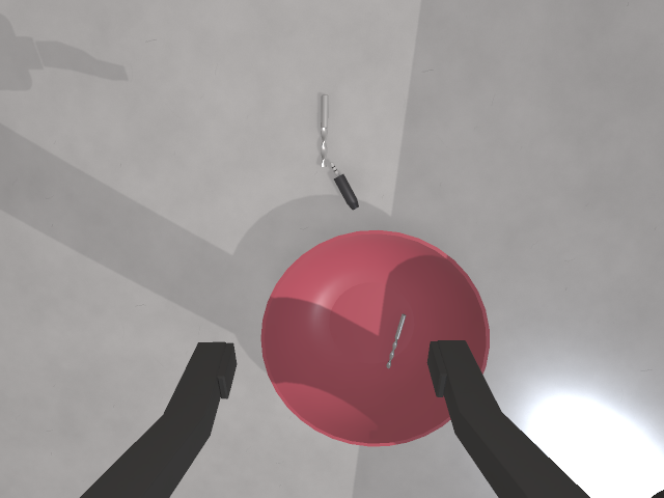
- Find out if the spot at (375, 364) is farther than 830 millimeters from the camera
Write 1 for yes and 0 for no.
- 0
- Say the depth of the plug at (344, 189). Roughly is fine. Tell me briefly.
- The plug at (344, 189) sits 382 millimeters from the camera.
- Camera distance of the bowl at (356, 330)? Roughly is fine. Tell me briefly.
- Measured from the camera, the bowl at (356, 330) is 410 millimeters away.
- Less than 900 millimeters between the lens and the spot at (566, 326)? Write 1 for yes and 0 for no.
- 1
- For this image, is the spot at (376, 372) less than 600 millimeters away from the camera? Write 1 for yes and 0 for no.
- 1
